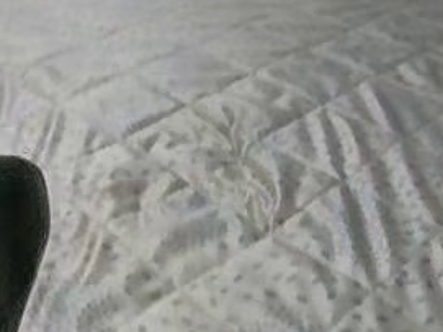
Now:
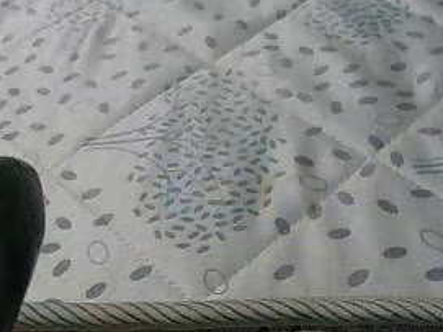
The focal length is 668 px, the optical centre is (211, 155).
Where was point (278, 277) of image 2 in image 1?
out of view
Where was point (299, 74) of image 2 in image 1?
out of view
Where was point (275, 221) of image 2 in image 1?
out of view
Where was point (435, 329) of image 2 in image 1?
out of view
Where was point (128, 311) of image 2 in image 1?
out of view
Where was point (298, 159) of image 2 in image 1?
out of view
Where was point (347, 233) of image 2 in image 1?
out of view
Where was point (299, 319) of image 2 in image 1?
out of view
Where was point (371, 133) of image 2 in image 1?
out of view
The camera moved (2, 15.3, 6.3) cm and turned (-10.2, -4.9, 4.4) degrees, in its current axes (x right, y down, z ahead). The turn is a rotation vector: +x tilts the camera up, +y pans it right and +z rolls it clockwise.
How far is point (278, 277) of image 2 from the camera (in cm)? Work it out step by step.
Match in image 1: out of view, so can't triangulate
Estimated depth ≈ 24.5 cm
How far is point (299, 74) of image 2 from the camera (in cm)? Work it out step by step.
Match in image 1: out of view, so can't triangulate
Estimated depth ≈ 32.2 cm
